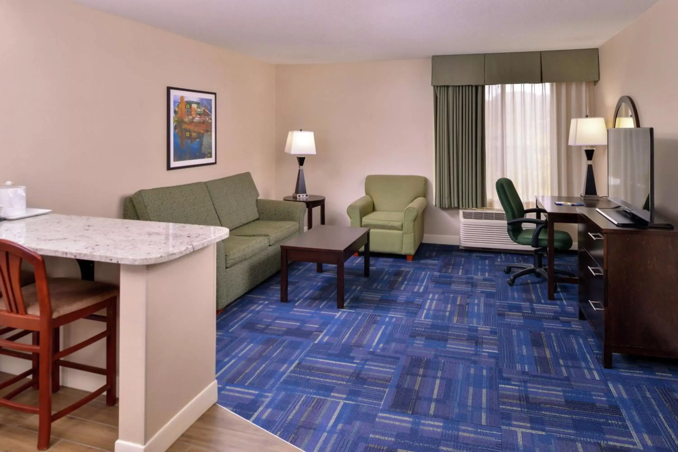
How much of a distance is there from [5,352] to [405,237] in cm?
369

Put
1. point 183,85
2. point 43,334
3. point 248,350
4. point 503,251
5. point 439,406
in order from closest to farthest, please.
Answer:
1. point 43,334
2. point 439,406
3. point 248,350
4. point 183,85
5. point 503,251

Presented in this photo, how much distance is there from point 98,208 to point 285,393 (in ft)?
6.71

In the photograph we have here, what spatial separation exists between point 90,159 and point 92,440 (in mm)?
2097

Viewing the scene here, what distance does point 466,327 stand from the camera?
3.57m

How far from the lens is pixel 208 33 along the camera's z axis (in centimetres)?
438

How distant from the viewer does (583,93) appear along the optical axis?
5402 mm

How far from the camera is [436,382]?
278 cm

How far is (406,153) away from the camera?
607cm

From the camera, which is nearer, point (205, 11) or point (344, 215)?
point (205, 11)

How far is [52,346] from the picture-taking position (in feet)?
7.37

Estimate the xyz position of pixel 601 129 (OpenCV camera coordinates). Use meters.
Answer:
(2.32, -0.86, 4.62)

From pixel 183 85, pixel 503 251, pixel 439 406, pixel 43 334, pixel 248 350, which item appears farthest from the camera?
pixel 503 251

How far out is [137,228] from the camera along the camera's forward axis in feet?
7.99

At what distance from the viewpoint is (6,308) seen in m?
2.14

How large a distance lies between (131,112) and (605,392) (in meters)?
3.65

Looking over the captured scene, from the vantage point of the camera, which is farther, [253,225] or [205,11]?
[253,225]

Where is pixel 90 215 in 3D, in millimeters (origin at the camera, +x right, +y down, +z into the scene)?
(-1745, -71, 3682)

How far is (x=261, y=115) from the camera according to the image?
20.1ft

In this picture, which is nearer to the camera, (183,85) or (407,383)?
(407,383)

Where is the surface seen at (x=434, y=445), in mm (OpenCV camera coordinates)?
(401, 926, 2211)

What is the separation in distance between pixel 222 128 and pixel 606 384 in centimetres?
404

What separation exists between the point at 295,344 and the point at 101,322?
1219 mm
